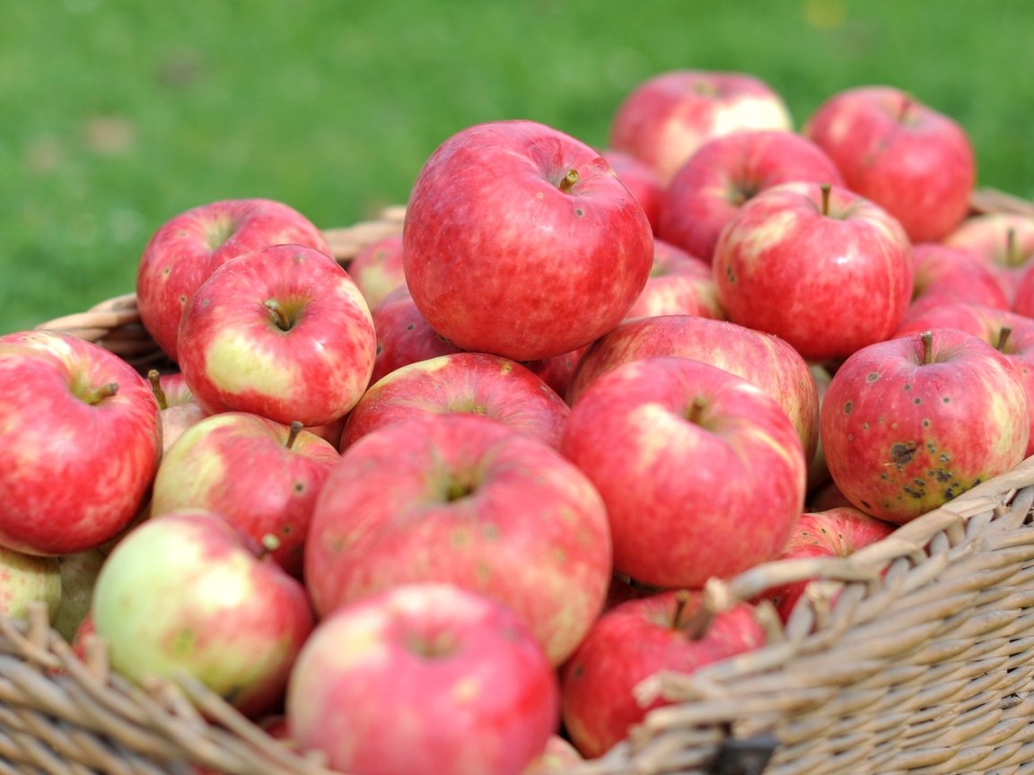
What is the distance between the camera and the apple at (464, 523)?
43.9 centimetres.
